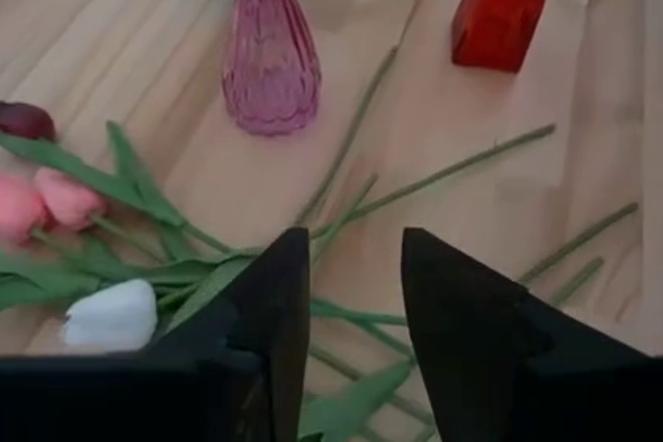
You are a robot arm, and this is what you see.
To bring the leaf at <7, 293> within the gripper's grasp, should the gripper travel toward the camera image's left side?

yes

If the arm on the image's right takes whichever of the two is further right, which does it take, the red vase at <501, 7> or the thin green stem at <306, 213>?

the red vase

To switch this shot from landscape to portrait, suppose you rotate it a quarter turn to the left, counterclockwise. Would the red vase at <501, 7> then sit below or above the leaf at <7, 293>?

above

